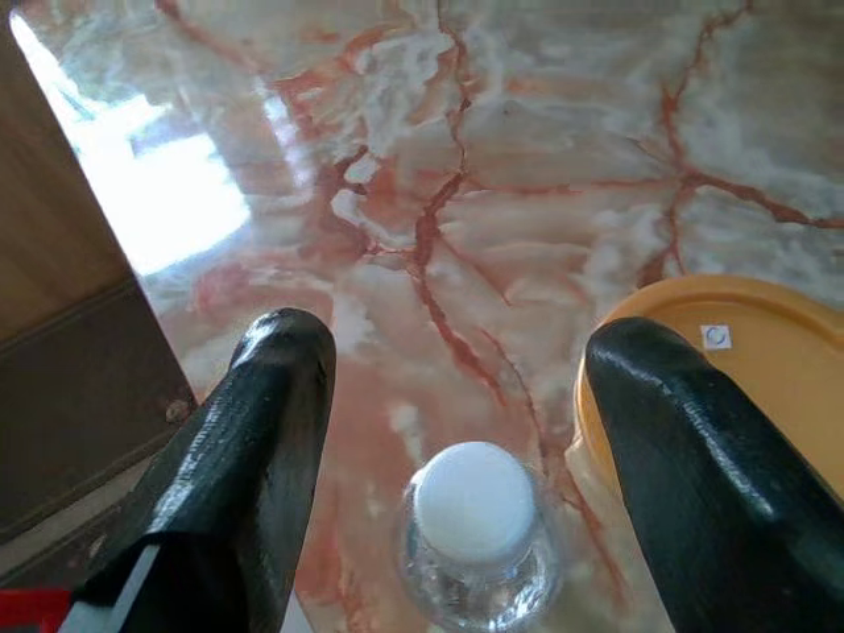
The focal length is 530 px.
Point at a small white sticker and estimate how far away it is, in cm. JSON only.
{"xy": [716, 335], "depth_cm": 22.6}
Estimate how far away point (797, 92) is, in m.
0.382
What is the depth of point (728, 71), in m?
0.402
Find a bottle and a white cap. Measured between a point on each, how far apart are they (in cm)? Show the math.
Bottle: at (479, 547), depth ~ 10.9 cm
White cap: at (472, 501), depth ~ 11.4 cm
Difference in the image plane ~ 0.8 cm
Depth difference = 11.4 - 10.9 = 0.5 cm
Straight-line distance = sqrt(difference in the image plane**2 + depth difference**2) = sqrt(0.8**2 + 0.5**2) = 0.9 cm
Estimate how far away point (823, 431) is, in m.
0.205
